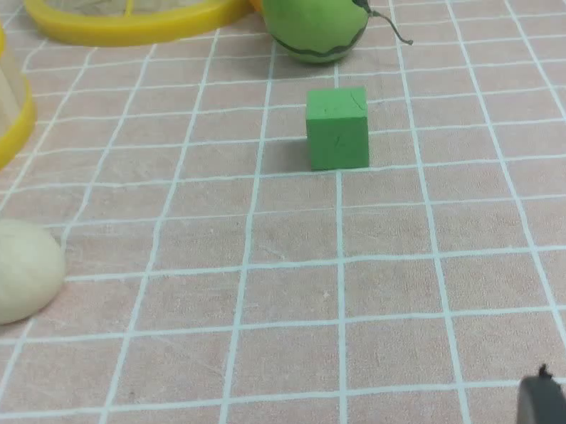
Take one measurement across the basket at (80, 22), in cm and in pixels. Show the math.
Real size ≈ 15.9 cm
Edge pixels: (36, 23), (231, 23)
Size in the image = 231 - 36 = 195 px
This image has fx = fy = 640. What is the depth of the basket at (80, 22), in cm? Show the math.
Depth = focal length · real size / size in the image = 640 · 15.9 / 195 = 52.2 cm
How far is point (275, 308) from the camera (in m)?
0.30
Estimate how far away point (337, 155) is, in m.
0.37
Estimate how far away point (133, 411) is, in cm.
26.7
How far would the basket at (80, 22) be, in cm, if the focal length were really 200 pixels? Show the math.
Depth = focal length · real size / size in the image = 200 · 15.9 / 195 = 16.3 cm
